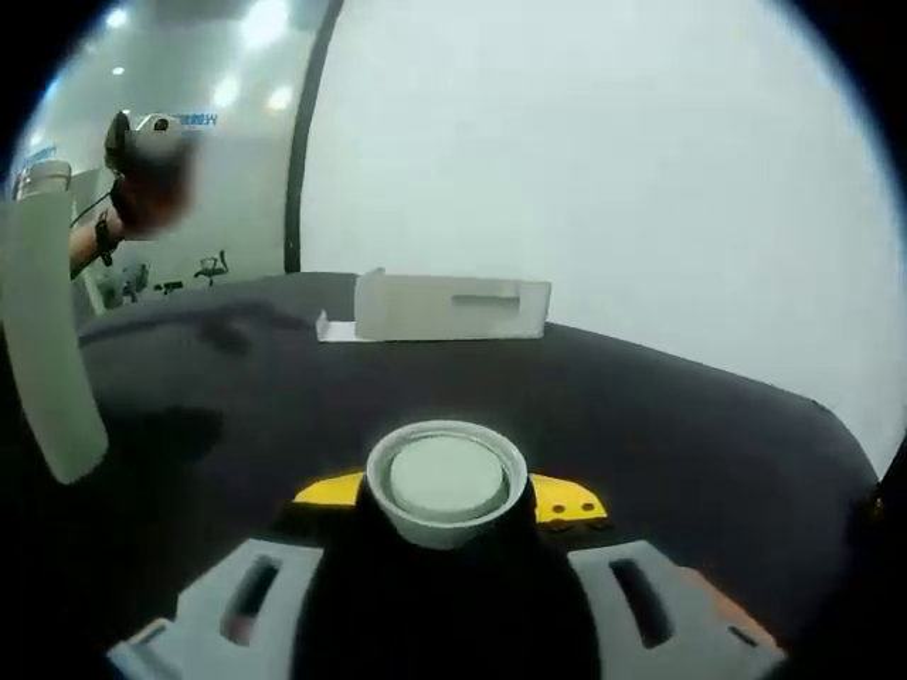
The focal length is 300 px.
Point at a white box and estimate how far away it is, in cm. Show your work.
Position in the image: (452, 308)
Endpoints: (433, 277), (434, 339)
Size in the image = √((434 - 433)² + (339 - 277)²) = 62 px
True size ≈ 6.3 cm
Distance from the camera = focal length × true size / size in the image = 300 × 6.3 / 62 = 30.5 cm
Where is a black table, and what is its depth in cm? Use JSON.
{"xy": [680, 425], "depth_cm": 16.8}
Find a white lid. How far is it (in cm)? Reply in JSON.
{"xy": [448, 478], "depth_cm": 10.4}
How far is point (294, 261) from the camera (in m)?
0.907
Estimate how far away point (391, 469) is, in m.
0.107
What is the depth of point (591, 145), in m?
0.328
